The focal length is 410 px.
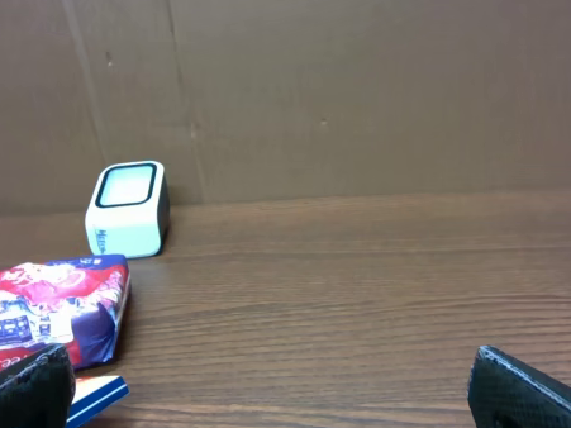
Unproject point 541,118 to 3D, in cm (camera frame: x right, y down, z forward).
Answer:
(35.2, -13.2, 57.9)

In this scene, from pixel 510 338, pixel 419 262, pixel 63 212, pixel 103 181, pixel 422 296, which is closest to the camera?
pixel 510 338

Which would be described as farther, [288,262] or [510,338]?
[288,262]

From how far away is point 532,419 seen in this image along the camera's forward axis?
0.245 ft

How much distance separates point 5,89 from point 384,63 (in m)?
0.549

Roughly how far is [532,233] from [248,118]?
0.393 m

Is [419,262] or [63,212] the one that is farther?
[63,212]

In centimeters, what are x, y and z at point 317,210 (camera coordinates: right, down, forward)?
(4.5, -0.4, 59.6)

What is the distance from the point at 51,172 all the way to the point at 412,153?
0.562 m

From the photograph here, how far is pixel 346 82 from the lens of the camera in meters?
0.568

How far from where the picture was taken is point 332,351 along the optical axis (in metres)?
0.343

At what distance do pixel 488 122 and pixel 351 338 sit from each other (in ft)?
1.304

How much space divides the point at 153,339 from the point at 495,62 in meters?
0.537

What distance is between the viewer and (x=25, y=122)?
609 millimetres

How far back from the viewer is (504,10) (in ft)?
1.716

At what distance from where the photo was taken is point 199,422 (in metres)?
0.287

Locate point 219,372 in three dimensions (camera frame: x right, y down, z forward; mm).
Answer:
(-53, 128, 328)

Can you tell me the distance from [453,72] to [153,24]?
40.7 cm

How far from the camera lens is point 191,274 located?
0.467 meters

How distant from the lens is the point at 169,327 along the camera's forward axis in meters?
0.385

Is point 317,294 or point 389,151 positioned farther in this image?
point 389,151

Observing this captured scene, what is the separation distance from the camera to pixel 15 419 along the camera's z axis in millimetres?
73

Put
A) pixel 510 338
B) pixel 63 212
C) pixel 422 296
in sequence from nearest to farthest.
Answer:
pixel 510 338 → pixel 422 296 → pixel 63 212
